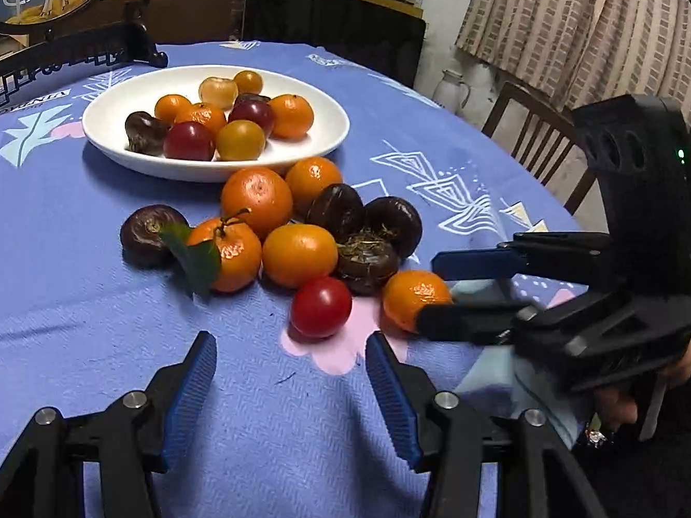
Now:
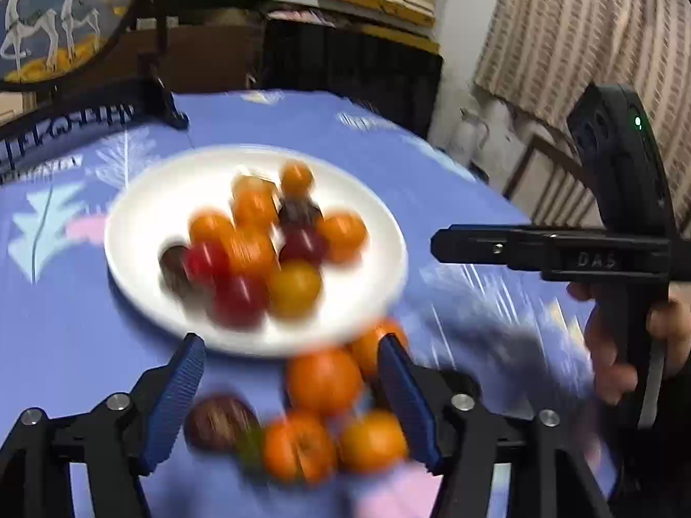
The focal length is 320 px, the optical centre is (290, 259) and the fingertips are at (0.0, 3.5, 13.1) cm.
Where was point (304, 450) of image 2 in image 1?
[223, 236]
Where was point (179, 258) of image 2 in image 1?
[143, 117]
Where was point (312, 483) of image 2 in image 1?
[232, 273]
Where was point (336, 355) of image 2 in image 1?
[267, 171]
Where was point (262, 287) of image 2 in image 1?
[211, 137]
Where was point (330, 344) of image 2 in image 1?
[265, 167]
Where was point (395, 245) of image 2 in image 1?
[340, 123]
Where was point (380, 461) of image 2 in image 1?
[307, 263]
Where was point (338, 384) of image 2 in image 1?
[266, 192]
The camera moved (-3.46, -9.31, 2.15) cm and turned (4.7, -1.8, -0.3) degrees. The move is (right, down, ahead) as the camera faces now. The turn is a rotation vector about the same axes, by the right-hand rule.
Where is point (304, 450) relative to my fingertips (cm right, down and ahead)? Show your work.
Same point in image 1: (223, 236)
Lens distortion: too large to triangulate
Estimated depth ≈ 13.7 cm
Right of the camera ≈ 0.7 cm
Down from the camera ≈ 9.4 cm
Offset = (right, down, depth) - fingertips = (0.7, 9.4, 13.7) - (0.0, 3.5, 13.1) = (0.7, 5.9, 0.6) cm
Between the fingers? no
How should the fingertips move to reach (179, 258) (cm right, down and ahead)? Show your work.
Same point in image 1: (143, 117)
Lens distortion: too large to triangulate
Estimated depth ≈ 20.6 cm
Right of the camera ≈ -7.4 cm
Down from the camera ≈ -0.1 cm
Offset = (right, down, depth) - fingertips = (-7.4, -0.1, 20.6) - (0.0, 3.5, 13.1) = (-7.4, -3.6, 7.5) cm
Between the fingers? no
